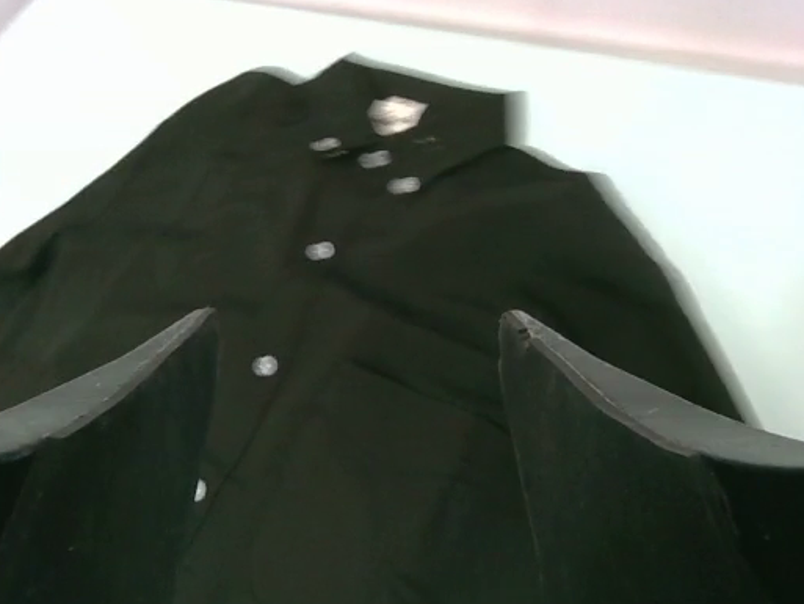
Along the gripper's pointing direction, how far is the fingertip plane from the collar label in mm?
282
Where does the collar label sit, left or right, with respect to the gripper?
right
